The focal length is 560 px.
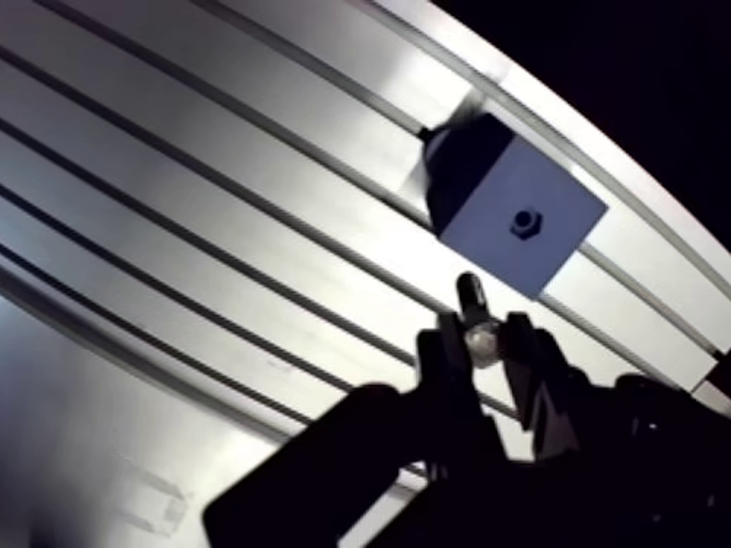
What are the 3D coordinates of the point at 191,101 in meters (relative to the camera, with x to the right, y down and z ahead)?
(-0.115, -0.114, 0.346)

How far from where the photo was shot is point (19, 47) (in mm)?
322

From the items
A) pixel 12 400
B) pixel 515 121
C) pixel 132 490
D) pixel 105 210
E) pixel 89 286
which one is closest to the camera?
pixel 515 121

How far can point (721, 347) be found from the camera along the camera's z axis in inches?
17.09

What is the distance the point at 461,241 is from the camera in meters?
0.31

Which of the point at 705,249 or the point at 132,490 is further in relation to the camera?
the point at 132,490

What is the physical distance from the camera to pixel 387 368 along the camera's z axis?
439 millimetres

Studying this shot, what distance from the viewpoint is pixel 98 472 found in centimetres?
48.1

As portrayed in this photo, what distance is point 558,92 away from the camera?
1.165 ft

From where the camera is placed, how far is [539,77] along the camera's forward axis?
0.34 metres

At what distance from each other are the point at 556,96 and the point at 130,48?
0.29 metres

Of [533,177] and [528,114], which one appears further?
[528,114]

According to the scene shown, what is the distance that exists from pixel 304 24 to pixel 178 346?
0.863ft

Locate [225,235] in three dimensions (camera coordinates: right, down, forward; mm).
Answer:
(-99, -27, 388)

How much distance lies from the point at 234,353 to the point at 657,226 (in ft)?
1.14

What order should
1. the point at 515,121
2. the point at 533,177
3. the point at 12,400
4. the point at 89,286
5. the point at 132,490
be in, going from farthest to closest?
the point at 132,490, the point at 12,400, the point at 89,286, the point at 515,121, the point at 533,177

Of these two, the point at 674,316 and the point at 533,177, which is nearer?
the point at 533,177

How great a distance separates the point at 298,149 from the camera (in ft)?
1.20

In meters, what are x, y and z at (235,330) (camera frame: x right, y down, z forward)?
(-0.101, 0.044, 0.428)

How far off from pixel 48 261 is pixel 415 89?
0.31 metres

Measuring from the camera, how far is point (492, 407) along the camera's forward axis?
18.09 inches

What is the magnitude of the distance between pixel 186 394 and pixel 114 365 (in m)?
0.07

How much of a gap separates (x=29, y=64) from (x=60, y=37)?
36 mm
